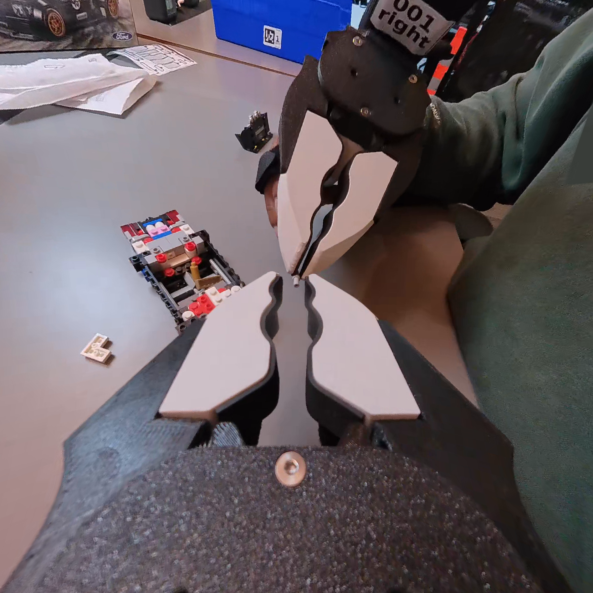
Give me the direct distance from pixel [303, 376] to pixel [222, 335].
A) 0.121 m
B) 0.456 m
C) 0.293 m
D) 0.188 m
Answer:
A
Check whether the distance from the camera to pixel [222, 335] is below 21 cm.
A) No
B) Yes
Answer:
B
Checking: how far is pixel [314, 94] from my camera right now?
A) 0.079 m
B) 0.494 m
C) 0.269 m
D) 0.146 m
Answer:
D
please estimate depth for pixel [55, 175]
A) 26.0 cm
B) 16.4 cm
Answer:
A
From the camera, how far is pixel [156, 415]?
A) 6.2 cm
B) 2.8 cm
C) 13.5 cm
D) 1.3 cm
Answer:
A
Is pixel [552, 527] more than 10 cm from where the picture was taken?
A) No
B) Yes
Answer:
B
